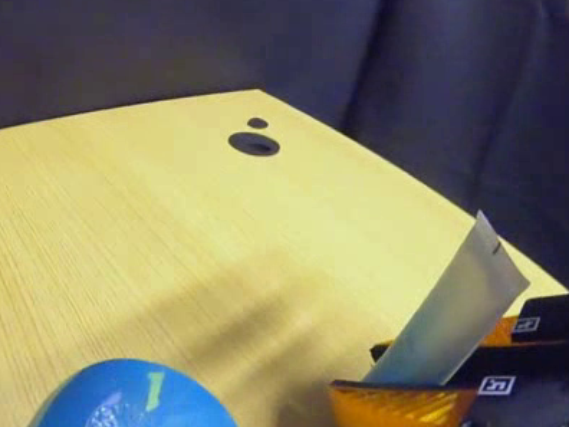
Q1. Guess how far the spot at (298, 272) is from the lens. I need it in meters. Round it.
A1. 0.36 meters

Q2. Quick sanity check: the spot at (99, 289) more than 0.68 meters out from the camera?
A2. Nope

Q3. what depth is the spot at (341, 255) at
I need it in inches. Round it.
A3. 15 inches

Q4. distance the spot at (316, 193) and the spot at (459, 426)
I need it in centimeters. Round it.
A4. 34 centimeters

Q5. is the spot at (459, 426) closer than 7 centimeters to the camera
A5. Nope

